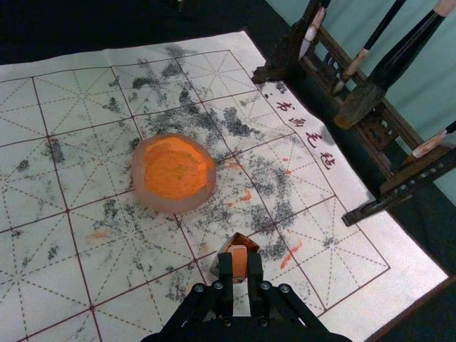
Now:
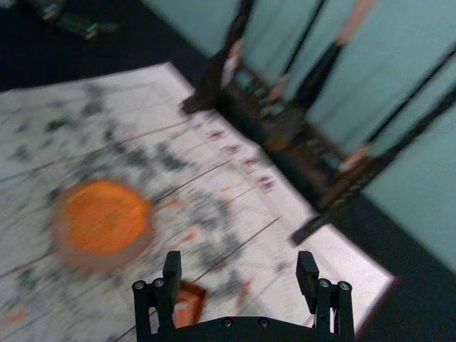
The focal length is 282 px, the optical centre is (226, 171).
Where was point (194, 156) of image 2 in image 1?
[261, 124]
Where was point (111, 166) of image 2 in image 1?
[184, 124]
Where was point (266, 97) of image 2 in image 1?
[343, 71]
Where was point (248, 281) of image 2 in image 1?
[295, 247]
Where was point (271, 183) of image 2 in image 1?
[334, 160]
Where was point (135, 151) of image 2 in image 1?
[207, 113]
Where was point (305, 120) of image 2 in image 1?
[381, 99]
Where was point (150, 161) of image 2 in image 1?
[220, 123]
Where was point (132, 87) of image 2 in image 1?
[210, 51]
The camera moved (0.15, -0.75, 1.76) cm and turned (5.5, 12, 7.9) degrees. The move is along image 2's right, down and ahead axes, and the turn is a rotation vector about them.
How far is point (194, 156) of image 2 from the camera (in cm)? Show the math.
Match in image 1: (261, 124)
Lens distortion: small
Without the rotation = (261, 124) rotated by (-5.5, -12, -7.9) degrees = (197, 151)
Shift in y = 151 - 156 = -5 px, too small to triangulate
Depth ≈ 38.4 cm
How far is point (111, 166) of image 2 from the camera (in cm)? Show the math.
Match in image 1: (184, 124)
Lens distortion: small
Without the rotation = (184, 124) rotated by (-5.5, -12, -7.9) degrees = (117, 160)
Shift in x = 117 - 111 = 6 px, too small to triangulate
Depth ≈ 33.6 cm
